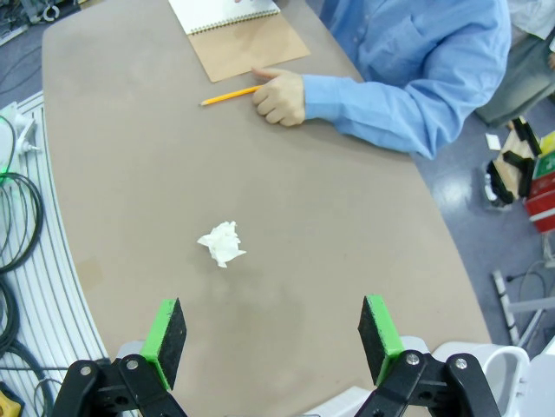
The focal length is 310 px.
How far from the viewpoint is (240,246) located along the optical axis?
1.489ft

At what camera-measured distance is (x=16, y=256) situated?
0.501 metres

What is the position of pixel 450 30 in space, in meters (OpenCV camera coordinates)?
(0.306, -0.328, 0.427)

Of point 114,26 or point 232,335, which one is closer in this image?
point 232,335

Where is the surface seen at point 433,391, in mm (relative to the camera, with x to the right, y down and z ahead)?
(50, 56, 82)

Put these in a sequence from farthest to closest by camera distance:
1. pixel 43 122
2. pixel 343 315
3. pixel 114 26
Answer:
1. pixel 43 122
2. pixel 114 26
3. pixel 343 315

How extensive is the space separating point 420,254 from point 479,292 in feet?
4.474

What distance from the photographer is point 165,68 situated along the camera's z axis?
509 millimetres

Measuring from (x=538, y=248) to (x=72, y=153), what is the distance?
2497 mm

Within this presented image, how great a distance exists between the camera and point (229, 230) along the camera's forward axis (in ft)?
1.432

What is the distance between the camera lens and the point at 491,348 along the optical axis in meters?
0.351

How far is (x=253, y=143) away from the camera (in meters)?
0.496

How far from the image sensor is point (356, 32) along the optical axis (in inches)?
23.60

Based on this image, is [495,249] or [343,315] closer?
[343,315]

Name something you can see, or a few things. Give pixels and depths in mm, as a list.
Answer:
- pencil (230,95): 504 mm
- counter (347,226): 486 mm
- crumpled white paper (221,244): 421 mm
- notebook (238,29): 553 mm

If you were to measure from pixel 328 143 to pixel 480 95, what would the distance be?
0.964 feet

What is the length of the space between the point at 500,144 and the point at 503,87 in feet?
1.561

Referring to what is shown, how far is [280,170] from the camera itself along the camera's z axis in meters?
0.491
